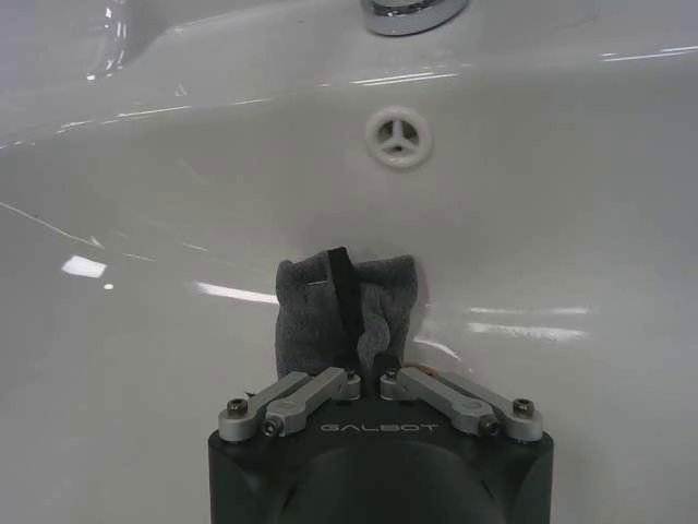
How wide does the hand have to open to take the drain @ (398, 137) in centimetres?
2.8
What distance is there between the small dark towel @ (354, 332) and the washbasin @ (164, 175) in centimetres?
13.8
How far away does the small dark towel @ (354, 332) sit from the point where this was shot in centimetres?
18.3
